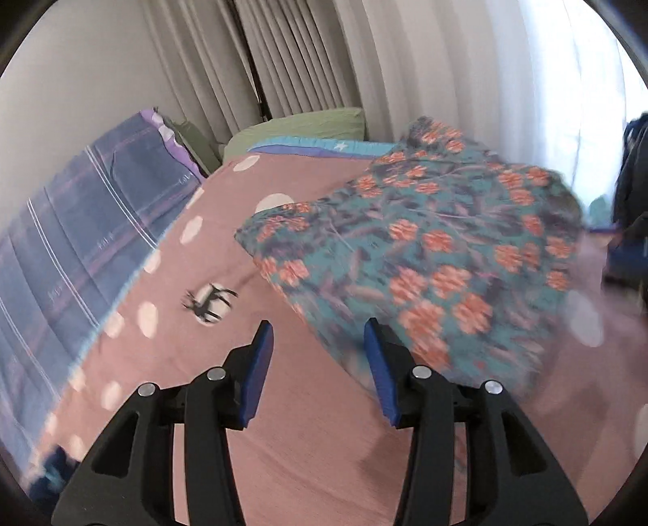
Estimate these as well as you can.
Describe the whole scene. A bed with a pink sheet covered in pale dots is seen at a tilt, with a floral cloth and a small dark figure lying on it. Blue striped fabric is on the left, and a green pillow sits at the far end in front of pale curtains. Two black gripper fingers reach in from the bottom.
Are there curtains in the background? Yes, pale curtains hang behind the bed.
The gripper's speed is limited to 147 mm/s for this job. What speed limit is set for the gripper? The gripper's speed limit is 147 mm/s.
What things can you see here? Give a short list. Bed, dotted sheet, floral cloth, blue striped fabric, green pillow, curtains, small dark figure, black gripper fingers.
Quick check: how far is the pink dotted bedsheet at (297, 418) from the green pillow at (300, 128)? Use a full sentence. The straight-line distance between the pink dotted bedsheet at (297, 418) and the green pillow at (300, 128) is 630 mm.
